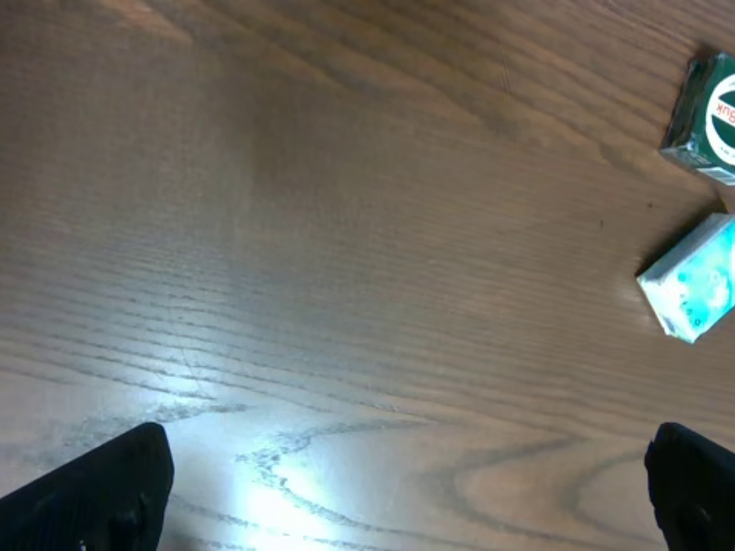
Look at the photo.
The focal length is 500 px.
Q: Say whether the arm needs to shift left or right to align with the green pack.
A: right
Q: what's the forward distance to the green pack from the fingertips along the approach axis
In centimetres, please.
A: around 25.2 centimeters
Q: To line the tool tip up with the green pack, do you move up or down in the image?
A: up
